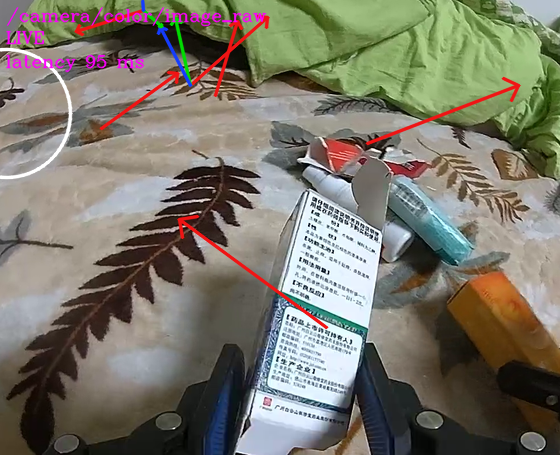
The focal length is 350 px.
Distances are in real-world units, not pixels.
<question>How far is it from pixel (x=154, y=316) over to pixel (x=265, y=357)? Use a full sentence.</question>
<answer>Pixel (x=265, y=357) lies at a distance from pixel (x=154, y=316) of about 0.096 m.</answer>
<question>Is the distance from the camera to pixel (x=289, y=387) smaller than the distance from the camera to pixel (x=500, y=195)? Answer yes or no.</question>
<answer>yes</answer>
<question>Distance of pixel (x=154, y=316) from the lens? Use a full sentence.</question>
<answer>From the look of it, pixel (x=154, y=316) is 0.162 m from the camera.</answer>
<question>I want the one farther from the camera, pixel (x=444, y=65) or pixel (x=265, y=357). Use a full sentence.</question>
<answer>Of pixel (x=444, y=65) and pixel (x=265, y=357), the more remote from the camera is pixel (x=444, y=65).</answer>
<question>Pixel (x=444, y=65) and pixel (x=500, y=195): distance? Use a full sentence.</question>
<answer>Taking depth into account, pixel (x=444, y=65) and pixel (x=500, y=195) are 0.271 m apart.</answer>
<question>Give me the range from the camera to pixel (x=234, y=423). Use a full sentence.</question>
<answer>From where the picture was taken, pixel (x=234, y=423) is about 0.085 m away.</answer>
